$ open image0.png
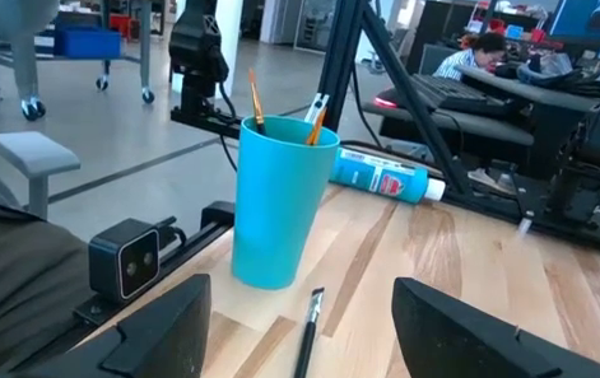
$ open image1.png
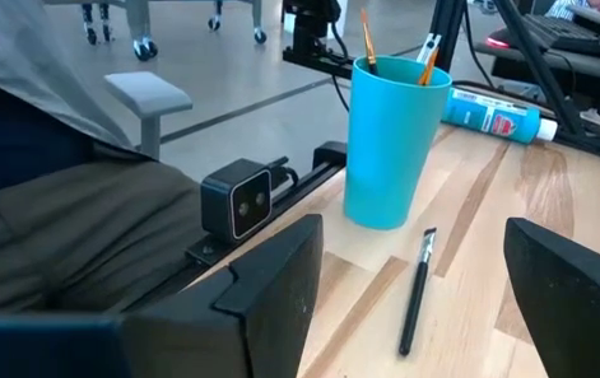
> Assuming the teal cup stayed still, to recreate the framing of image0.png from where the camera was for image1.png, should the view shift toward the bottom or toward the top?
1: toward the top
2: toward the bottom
1
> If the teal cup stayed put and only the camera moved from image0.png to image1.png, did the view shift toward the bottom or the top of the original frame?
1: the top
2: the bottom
2
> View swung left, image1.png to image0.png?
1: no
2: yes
1
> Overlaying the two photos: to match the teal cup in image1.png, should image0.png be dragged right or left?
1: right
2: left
1
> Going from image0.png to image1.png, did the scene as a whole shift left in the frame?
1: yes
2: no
2
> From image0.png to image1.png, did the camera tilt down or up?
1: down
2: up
1
